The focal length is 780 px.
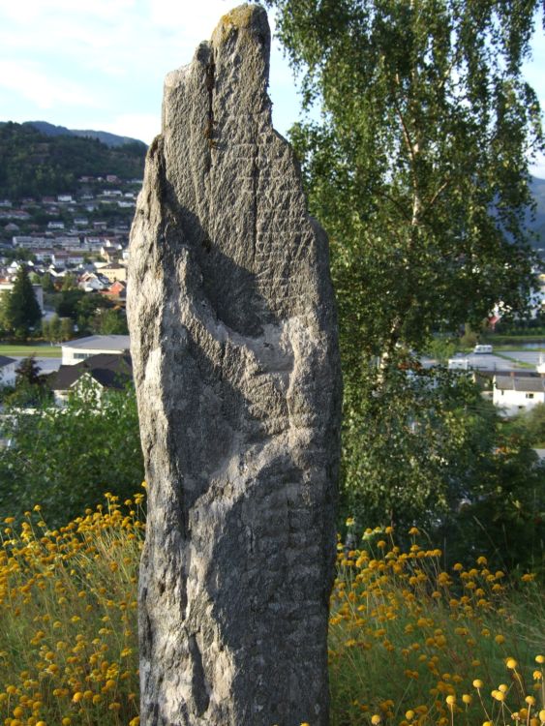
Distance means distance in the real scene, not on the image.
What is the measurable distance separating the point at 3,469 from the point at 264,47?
20.6 feet

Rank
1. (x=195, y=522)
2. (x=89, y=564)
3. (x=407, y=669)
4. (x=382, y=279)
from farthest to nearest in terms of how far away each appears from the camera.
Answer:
(x=382, y=279)
(x=89, y=564)
(x=407, y=669)
(x=195, y=522)

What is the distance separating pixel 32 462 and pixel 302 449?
5.64 metres

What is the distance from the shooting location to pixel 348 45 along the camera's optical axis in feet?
27.7

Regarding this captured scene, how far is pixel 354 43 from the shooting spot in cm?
845

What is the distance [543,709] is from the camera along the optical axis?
3.30m

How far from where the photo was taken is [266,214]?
3.36 metres

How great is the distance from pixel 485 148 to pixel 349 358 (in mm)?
2761

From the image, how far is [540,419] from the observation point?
25.9m

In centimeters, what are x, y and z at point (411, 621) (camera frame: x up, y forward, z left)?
(-156, 467, -84)

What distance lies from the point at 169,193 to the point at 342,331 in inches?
203

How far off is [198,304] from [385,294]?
16.5ft

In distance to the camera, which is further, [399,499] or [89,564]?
[399,499]

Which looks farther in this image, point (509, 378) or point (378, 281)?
point (509, 378)

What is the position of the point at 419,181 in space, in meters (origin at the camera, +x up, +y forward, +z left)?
(2.01, 8.61, -1.63)

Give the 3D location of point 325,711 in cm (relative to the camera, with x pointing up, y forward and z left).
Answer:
(-156, 346, -24)

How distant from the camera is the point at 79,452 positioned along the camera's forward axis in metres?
8.23

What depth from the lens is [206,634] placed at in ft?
10.7

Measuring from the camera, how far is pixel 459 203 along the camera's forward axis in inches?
328

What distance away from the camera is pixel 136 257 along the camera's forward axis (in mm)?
3441

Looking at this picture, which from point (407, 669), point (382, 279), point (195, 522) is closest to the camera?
point (195, 522)

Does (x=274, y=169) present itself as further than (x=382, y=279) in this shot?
No

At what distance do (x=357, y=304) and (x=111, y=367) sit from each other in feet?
46.7
